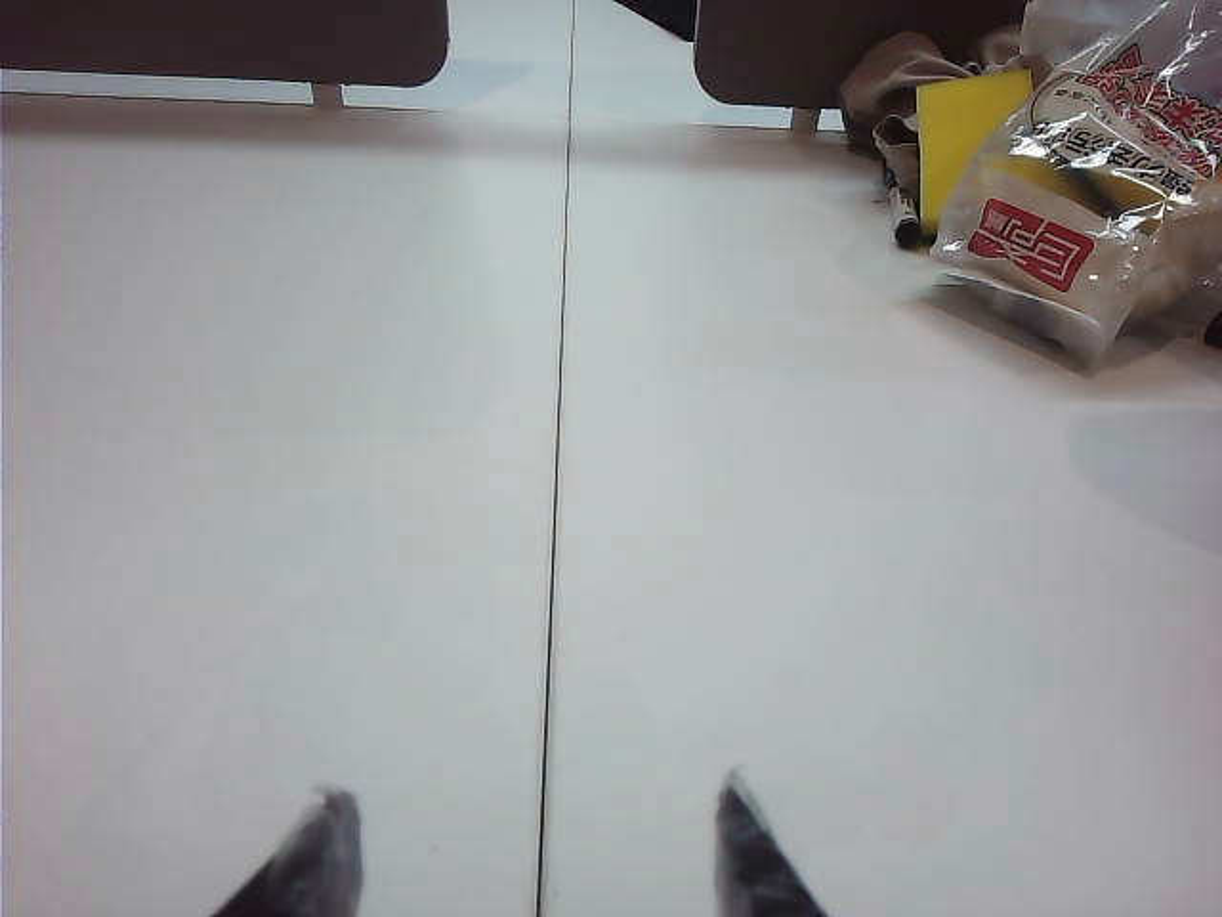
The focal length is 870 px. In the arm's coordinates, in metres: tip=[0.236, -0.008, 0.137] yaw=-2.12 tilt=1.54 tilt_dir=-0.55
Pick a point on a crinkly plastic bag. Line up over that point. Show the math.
Crinkly plastic bag: at (1083, 214)
Spot straight below the gripper: below the picture
Offset right in the picture ~ 0.231 m
Offset up in the picture ~ 0.374 m
Picture right, in the arm's axes = (cos(yaw), sin(yaw)) = (cos(-2.12), sin(-2.12)) = (-0.522, -0.853)
Picture up, in the arm's axes = (-sin(yaw), cos(yaw)) = (0.853, -0.522)
Move = offset right * picture right + offset up * picture up = 0.231 * (-0.522, -0.853) + 0.374 * (0.853, -0.522) = (0.198, -0.392) m
New position = tip + move = (0.236, -0.008) + (0.198, -0.392) = (0.434, -0.400) m
Distance to move = sqrt(0.198**2 + (-0.392)**2) = 0.439 m
Lined up already (within 0.02 m)? 0.439 >= 0.02, so no
